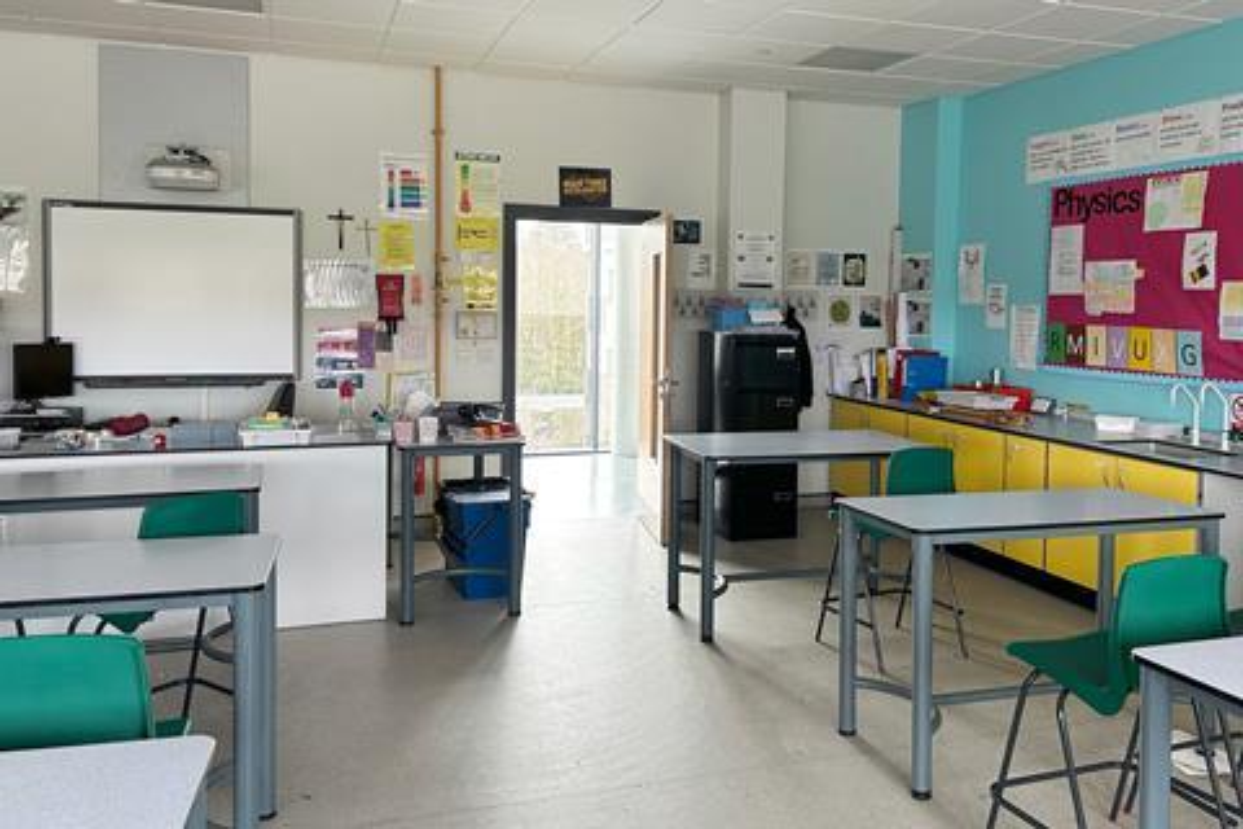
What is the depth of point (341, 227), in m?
6.645
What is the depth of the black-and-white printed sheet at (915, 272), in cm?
760.2
